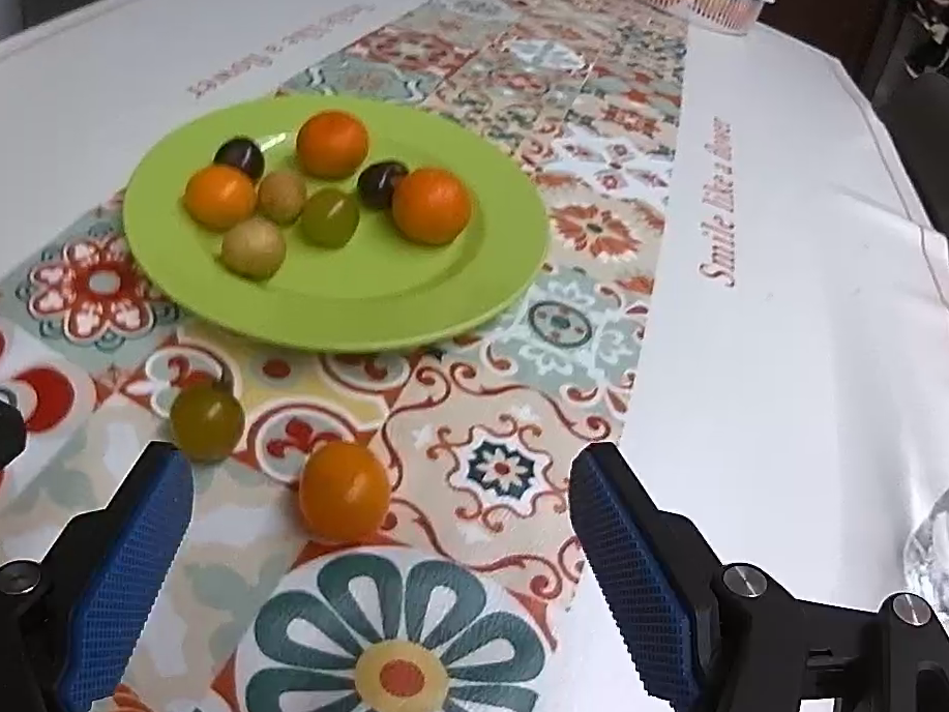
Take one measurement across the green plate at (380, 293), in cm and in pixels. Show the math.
True size ≈ 21.3 cm
Edges: (123, 203), (545, 245)
Size in the image = √((545 − 123)² + (245 − 203)²) = 424 px
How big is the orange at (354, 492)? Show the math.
True size ≈ 3.0 cm
Edges: (297, 492), (389, 492)
Size in the image = 389 − 297 = 92 px
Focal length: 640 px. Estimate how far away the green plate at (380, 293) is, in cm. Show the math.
Depth = focal length × true size / size in the image = 640 × 21.3 / 424 = 32.2 cm
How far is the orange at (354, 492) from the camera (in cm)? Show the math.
Depth = focal length × true size / size in the image = 640 × 3.0 / 92 = 20.9 cm
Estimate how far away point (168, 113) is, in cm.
41.8
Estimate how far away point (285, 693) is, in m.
0.16
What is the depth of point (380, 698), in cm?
16.4
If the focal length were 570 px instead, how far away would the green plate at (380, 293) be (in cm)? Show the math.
Depth = focal length × true size / size in the image = 570 × 21.3 / 424 = 28.6 cm
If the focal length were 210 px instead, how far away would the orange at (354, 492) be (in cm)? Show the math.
Depth = focal length × true size / size in the image = 210 × 3.0 / 92 = 6.8 cm
